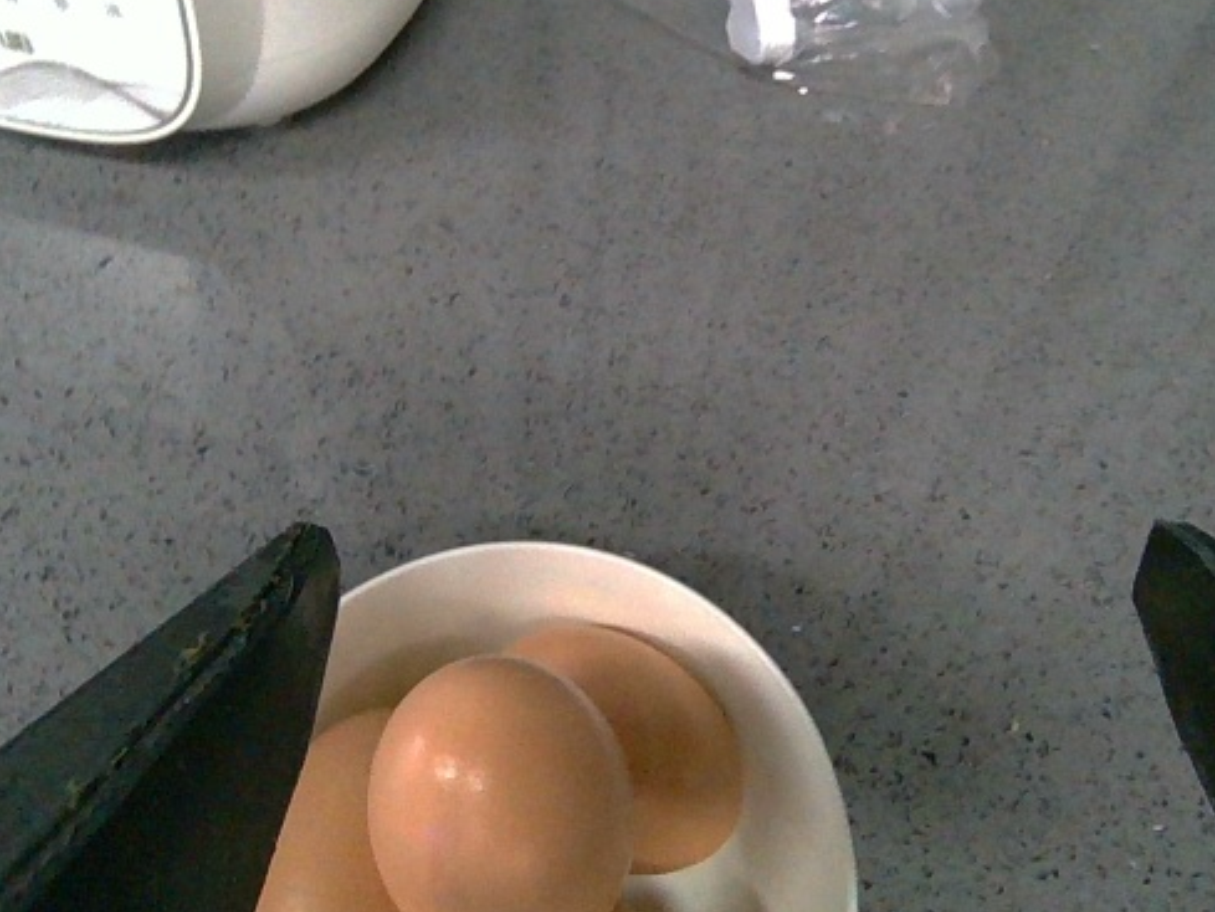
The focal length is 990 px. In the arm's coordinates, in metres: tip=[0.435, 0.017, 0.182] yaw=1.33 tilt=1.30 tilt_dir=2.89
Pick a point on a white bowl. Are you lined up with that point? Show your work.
White bowl: at (438, 610)
Where the gripper would land if lowered vertically: (649, 822)
Offset right in the image ≈ -0.042 m
Offset up in the image ≈ 0.046 m
Image right, in the arm's axes = (cos(yaw), sin(yaw)) = (cos(1.33), sin(1.33)) = (0.238, 0.971)
Image up, in the arm's axes = (-sin(yaw), cos(yaw)) = (-0.971, 0.238)
Move = offset right × image right + offset up × image up = -0.042 × (0.238, 0.971) + 0.046 × (-0.971, 0.238) = (-0.055, -0.030) m
Target = tip + move = (0.435, 0.017) + (-0.055, -0.030) = (0.380, -0.013) m
Distance to move = √((-0.055)² + (-0.030)²) = 0.063 m
Lined up (within 0.02 m)? 0.063 ≥ 0.02, so no
